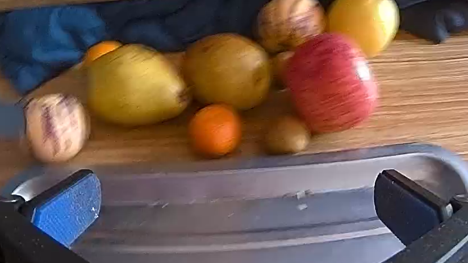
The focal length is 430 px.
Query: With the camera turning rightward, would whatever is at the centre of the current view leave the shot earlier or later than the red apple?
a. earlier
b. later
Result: a. earlier
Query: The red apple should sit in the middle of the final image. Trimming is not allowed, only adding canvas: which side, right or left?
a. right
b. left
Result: a. right
